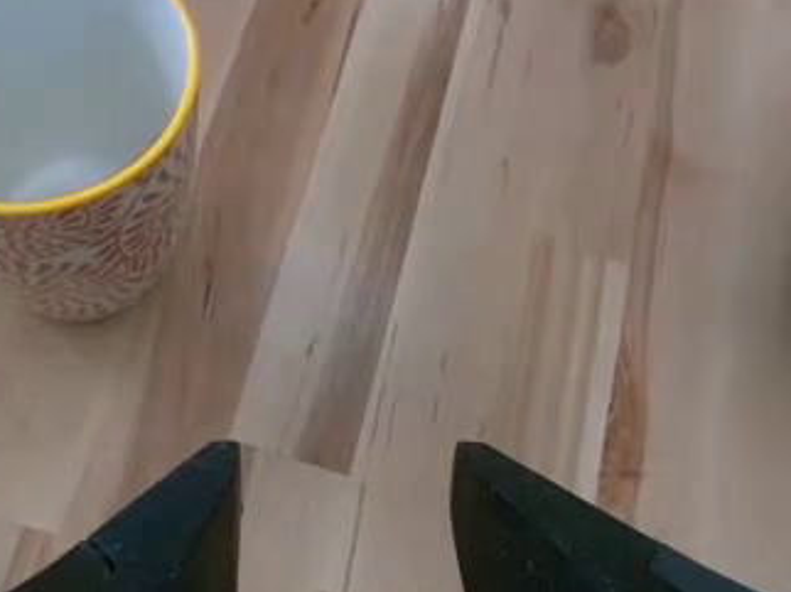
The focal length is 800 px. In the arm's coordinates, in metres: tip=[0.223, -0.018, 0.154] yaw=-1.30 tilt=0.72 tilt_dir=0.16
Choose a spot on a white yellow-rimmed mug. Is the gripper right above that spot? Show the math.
White yellow-rimmed mug: pixel (20, 72)
Going straight down, the gripper lands at: (269, 576)
Error right in the picture ≈ -0.083 m
Error up in the picture ≈ 0.145 m
Picture right, in the arm's axes = (cos(yaw), sin(yaw)) = (cos(-1.30), sin(-1.30)) = (0.267, -0.964)
Picture up, in the arm's axes = (-sin(yaw), cos(yaw)) = (0.964, 0.267)
Move = error right × picture right + error up × picture up = -0.083 × (0.267, -0.964) + 0.145 × (0.964, 0.267) = (0.118, 0.119) m
Target = tip + move = (0.223, -0.018) + (0.118, 0.119) = (0.341, 0.101) m
Length of the move = √(0.118² + 0.119²) = 0.168 m
Lined up (within 0.02 m)? 0.168 ≥ 0.02, so no
